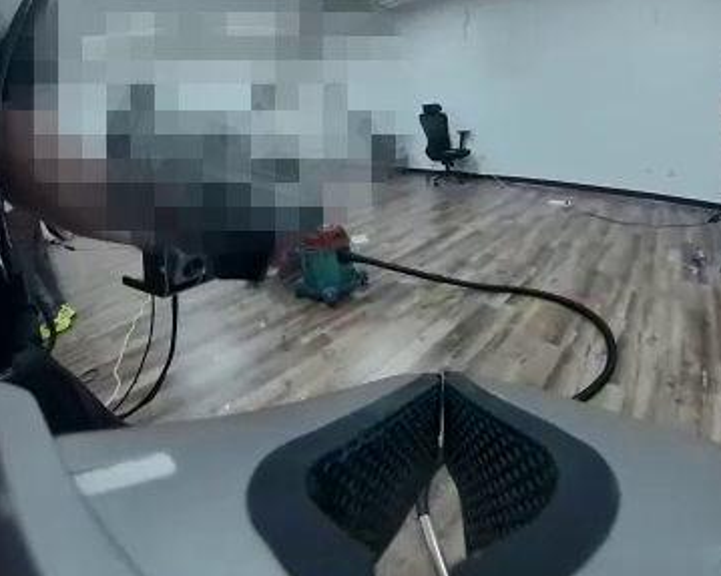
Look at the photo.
Tell me the distance from the viewpoint to the surface at column 334, row 360. Measure in m. Round it. Format: JSON
=> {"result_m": 1.4}
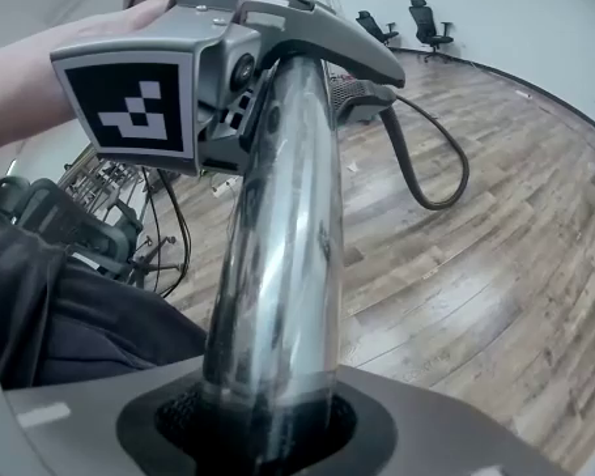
Tell me the distance from the viewpoint to the surface at column 391, row 307. Measure in m. Round it. Format: JSON
=> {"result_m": 0.8}
